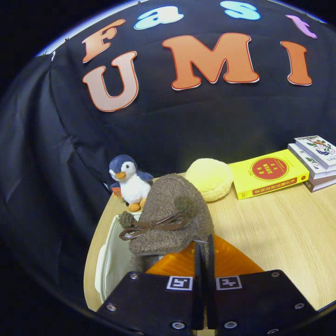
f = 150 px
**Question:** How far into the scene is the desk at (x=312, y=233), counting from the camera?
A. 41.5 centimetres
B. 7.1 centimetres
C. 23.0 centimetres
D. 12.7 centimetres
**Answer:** C. 23.0 centimetres

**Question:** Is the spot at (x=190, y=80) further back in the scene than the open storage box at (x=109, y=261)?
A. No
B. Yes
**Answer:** B. Yes

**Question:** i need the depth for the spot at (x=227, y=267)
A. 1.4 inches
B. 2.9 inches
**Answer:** B. 2.9 inches

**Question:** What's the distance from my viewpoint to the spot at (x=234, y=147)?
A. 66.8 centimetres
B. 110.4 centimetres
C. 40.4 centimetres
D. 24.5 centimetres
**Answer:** A. 66.8 centimetres

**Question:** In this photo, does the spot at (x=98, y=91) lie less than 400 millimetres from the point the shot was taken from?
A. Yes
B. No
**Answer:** B. No

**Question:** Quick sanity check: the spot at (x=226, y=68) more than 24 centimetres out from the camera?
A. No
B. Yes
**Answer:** B. Yes

